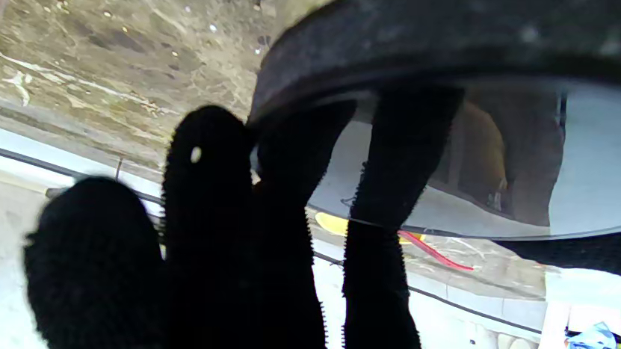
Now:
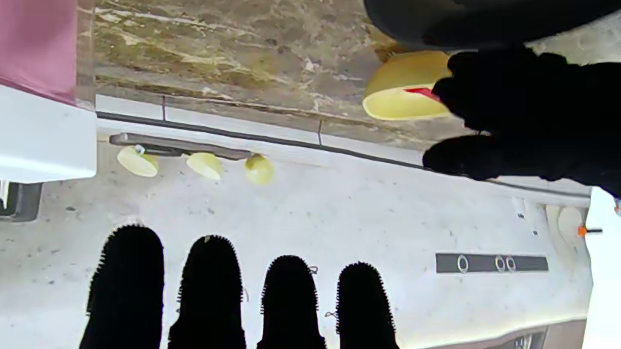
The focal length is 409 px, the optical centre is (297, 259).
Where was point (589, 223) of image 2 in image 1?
out of view
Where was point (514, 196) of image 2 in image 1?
[468, 321]
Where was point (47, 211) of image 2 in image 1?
out of view
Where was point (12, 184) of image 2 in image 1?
out of view
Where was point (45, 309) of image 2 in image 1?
out of view
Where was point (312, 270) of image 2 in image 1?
out of view
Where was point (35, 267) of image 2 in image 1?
out of view
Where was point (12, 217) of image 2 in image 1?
out of view
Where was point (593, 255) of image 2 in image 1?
out of view
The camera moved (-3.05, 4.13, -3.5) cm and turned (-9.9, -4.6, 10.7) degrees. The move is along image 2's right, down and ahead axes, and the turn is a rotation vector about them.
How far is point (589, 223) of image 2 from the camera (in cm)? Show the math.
Same point in image 1: out of view, so can't triangulate
Estimated depth ≈ 99.1 cm
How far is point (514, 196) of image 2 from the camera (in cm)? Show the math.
Same point in image 1: (468, 321)
Lens distortion: small
Corrected for the turn = (468, 321) rotated by (9.9, 4.6, -10.7) degrees = (509, 214)
Shift in y = 214 - 196 = 18 px
Pixels from centre = 214 - 259 = -45 px
Depth = (focal length * move down - pixels from centre * move ahead) / shift = (409 * 4.13 - (-45) * (-3.5)) / 18 = (1689.17 - 157.5) / 18 = 1531.67 / 18 = 85.1 cm
